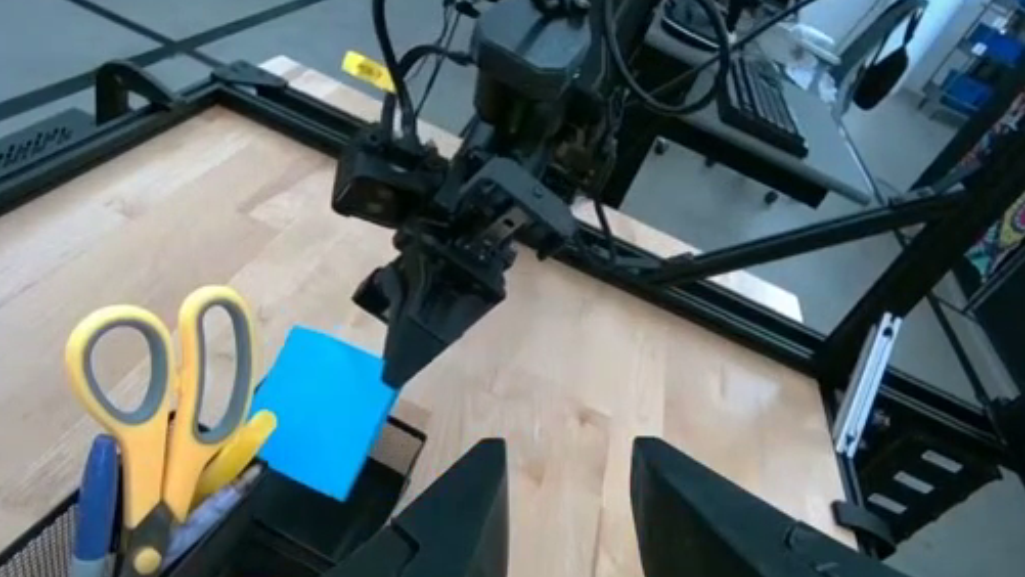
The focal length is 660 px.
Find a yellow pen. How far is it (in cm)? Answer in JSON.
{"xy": [236, 457], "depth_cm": 28.4}
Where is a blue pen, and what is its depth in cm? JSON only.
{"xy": [99, 490], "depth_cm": 25.1}
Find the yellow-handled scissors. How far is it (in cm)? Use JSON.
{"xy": [166, 451], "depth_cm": 26.9}
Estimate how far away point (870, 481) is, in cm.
77.2
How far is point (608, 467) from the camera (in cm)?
51.4
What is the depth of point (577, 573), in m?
0.433
